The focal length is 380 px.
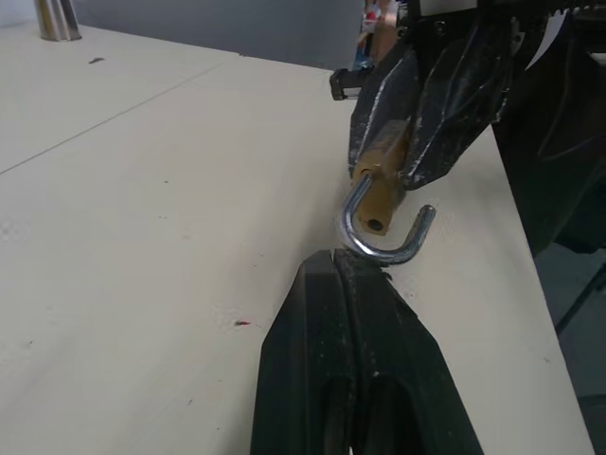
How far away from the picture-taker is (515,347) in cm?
18.6

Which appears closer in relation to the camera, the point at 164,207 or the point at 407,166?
the point at 407,166

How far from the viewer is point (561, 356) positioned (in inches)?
7.22

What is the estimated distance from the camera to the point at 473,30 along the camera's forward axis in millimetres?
112

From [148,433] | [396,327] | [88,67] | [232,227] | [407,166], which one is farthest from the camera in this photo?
[88,67]

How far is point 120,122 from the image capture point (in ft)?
1.11

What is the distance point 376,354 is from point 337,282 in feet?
0.06

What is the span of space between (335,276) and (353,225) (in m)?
0.02

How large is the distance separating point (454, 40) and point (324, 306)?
102 millimetres

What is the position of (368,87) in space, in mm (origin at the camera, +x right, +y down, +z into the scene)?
(20, -43, 112)

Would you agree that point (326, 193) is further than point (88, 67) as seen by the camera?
No

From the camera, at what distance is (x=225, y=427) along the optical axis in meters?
0.14

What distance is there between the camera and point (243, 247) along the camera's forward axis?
8.81 inches

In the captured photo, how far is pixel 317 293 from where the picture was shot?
0.07 metres

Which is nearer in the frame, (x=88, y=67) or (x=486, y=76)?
(x=486, y=76)

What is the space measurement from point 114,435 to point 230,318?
0.217 ft

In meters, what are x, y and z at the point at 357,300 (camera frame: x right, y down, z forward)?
(0.010, 0.013, 0.070)

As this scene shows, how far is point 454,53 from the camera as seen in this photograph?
10.6 centimetres

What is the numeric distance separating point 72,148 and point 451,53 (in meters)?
0.29

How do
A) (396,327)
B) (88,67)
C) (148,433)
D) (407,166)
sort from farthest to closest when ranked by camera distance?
(88,67) > (148,433) > (407,166) > (396,327)

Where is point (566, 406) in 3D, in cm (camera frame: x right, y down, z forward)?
(11.7, 7.9, 16.3)

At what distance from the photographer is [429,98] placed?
0.10 metres

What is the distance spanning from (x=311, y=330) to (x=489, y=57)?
0.10 meters
